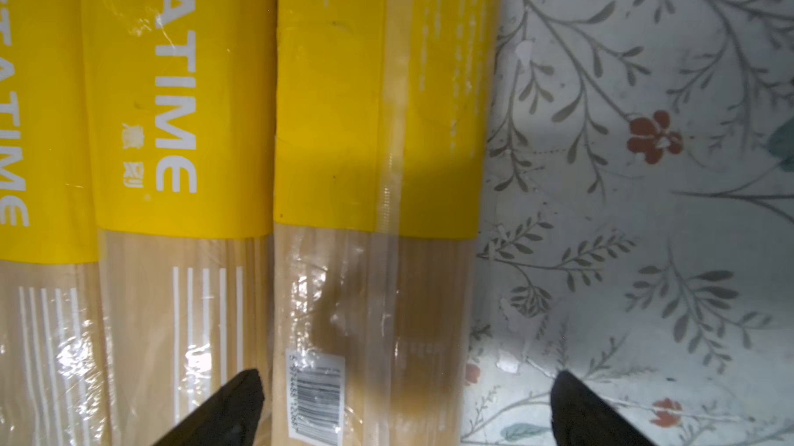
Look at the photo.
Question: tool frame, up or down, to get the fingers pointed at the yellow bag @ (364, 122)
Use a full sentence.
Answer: In the tool frame, pointing straight at the yellow bag @ (364, 122) requires the gripper to move up.

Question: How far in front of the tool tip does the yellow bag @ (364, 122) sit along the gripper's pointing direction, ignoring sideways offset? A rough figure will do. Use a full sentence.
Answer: Moving straight along its axis, the tool tip reaches the level of the yellow bag @ (364, 122) after 0.04 meters.

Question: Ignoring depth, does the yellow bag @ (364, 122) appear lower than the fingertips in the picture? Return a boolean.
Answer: False.

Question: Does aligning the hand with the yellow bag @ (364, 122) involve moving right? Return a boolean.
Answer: false

